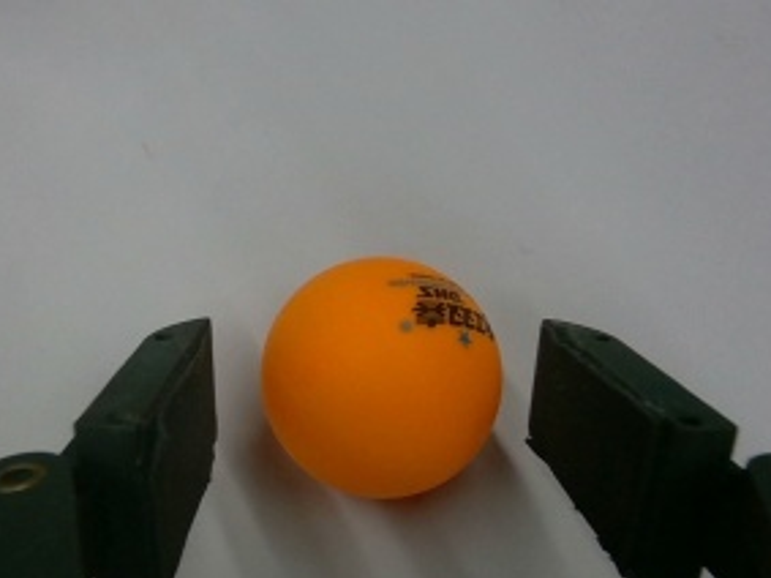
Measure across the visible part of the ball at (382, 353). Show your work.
Physical size ≈ 3.7 cm
Edge pixels: (382, 257), (382, 497)
Apparent size = 497 − 257 = 240 px
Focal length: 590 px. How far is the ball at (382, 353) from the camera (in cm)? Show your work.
Depth = focal length × physical size / apparent size = 590 × 3.7 / 240 = 9.1 cm
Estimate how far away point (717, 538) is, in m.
0.066
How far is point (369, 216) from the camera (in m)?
0.137
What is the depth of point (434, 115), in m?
0.150
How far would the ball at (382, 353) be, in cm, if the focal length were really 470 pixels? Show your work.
Depth = focal length × physical size / apparent size = 470 × 3.7 / 240 = 7.2 cm
